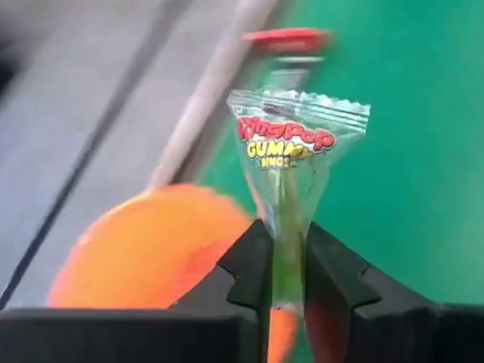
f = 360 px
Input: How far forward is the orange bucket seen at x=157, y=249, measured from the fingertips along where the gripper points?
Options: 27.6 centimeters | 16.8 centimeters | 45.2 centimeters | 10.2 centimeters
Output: 16.8 centimeters
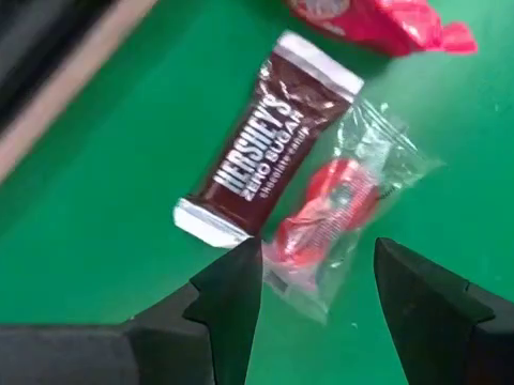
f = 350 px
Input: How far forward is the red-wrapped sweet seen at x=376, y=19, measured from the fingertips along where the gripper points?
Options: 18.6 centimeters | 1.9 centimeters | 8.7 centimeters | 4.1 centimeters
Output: 1.9 centimeters
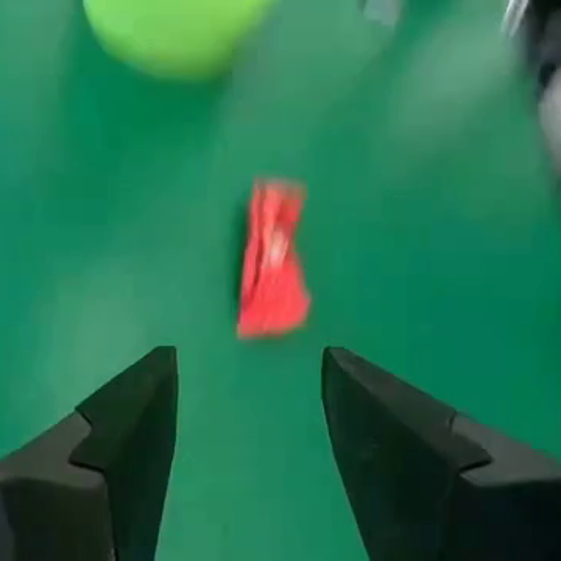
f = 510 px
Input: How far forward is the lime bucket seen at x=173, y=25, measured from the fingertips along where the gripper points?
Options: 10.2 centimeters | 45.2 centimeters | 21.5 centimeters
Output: 21.5 centimeters
